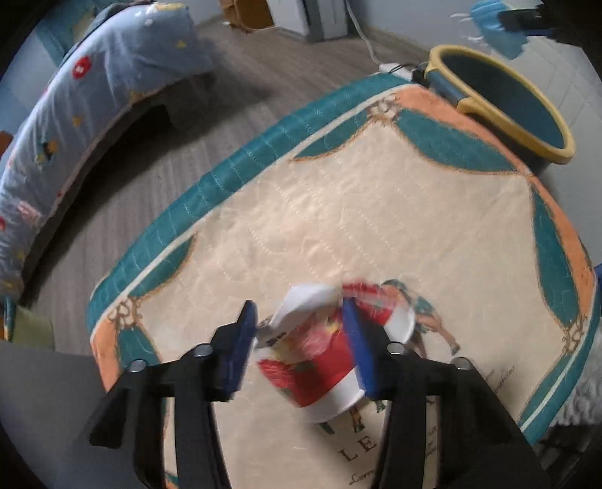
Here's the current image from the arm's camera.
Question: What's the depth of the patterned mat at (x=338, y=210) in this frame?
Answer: The patterned mat at (x=338, y=210) has a depth from the camera of 17.5 cm.

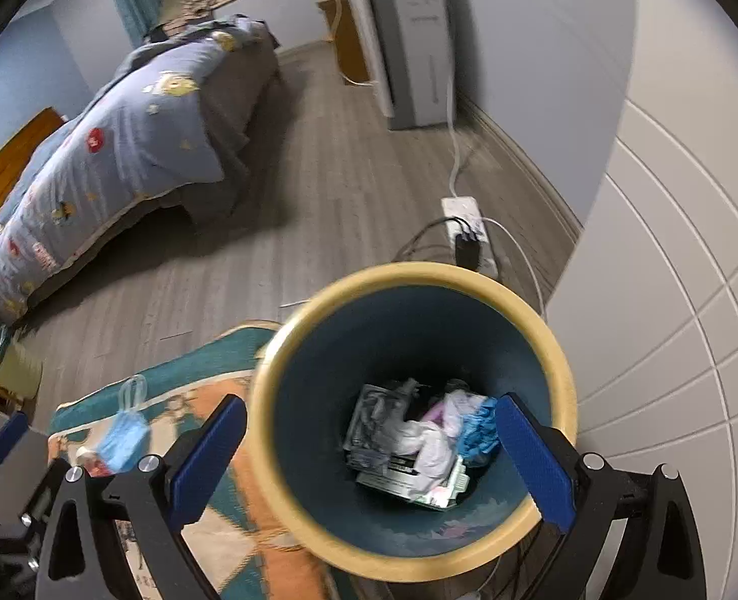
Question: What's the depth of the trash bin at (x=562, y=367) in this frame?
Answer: The trash bin at (x=562, y=367) has a depth from the camera of 19.9 cm.

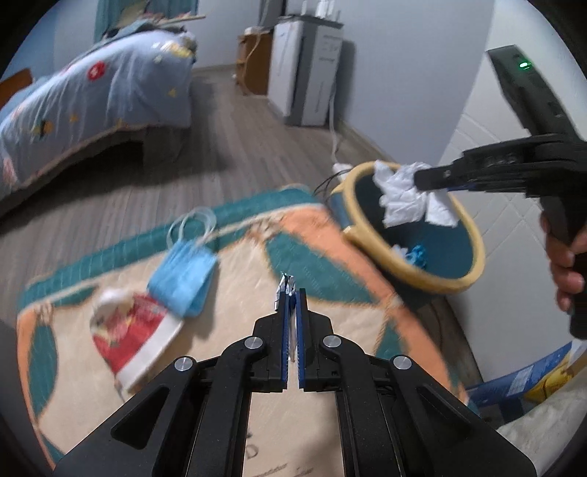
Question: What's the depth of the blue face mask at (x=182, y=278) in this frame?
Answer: The blue face mask at (x=182, y=278) has a depth from the camera of 19.2 cm.

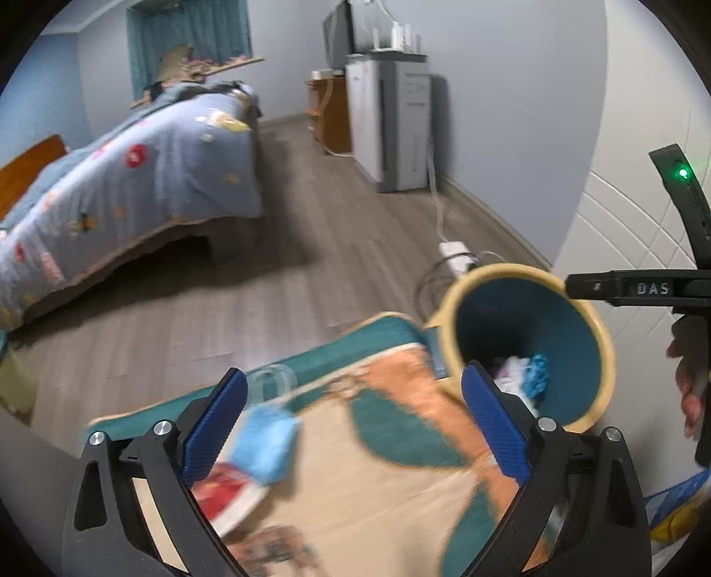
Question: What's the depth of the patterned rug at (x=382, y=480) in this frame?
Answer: The patterned rug at (x=382, y=480) has a depth from the camera of 21.0 cm.

